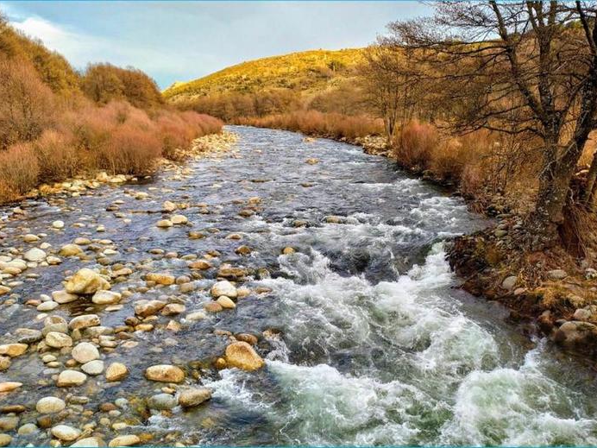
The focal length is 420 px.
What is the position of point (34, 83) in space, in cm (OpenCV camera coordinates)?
(-835, -446, 1344)

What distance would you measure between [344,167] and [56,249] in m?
11.4

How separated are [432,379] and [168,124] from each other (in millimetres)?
19991

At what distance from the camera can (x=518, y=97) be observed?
687cm

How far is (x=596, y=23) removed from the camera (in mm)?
5142

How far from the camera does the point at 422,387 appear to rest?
4344 mm

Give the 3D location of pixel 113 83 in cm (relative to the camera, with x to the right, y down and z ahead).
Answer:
(-1237, -941, 2823)

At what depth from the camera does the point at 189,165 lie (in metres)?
17.4

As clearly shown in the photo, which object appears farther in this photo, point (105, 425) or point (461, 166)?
point (461, 166)

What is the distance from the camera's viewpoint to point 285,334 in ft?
17.4

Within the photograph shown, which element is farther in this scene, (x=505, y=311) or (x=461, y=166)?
(x=461, y=166)

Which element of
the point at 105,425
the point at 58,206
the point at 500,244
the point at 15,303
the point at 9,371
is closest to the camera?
the point at 105,425

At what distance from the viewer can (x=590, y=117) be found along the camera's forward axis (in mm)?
5566

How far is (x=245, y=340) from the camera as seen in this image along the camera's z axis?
5.12 meters

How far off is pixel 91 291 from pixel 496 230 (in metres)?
6.92

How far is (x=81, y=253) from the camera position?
752 centimetres

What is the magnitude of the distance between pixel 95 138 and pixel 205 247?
8.79m

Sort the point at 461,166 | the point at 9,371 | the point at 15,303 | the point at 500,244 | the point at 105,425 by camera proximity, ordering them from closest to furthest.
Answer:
the point at 105,425 < the point at 9,371 < the point at 15,303 < the point at 500,244 < the point at 461,166

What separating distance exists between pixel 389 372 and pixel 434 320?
1.27 meters

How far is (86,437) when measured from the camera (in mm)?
3496

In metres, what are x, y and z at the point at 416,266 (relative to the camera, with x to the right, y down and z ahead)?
(2.09, 0.75, 7.35)

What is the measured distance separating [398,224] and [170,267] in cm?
507

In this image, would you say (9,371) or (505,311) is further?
(505,311)
